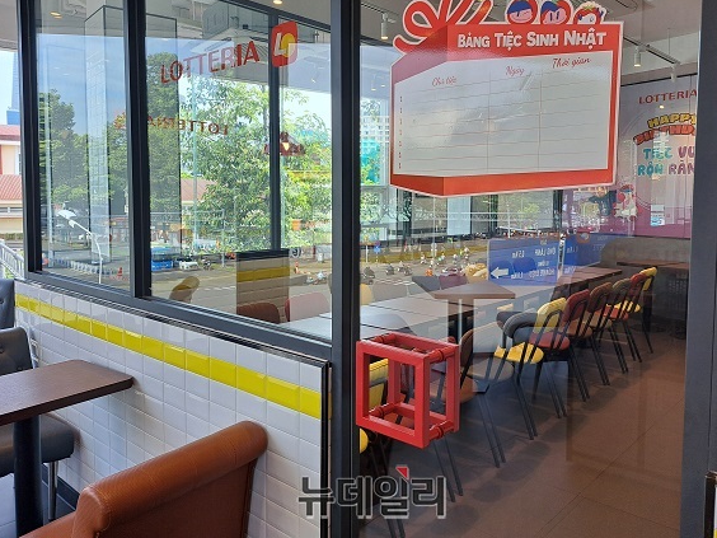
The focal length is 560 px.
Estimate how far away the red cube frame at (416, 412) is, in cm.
138.5
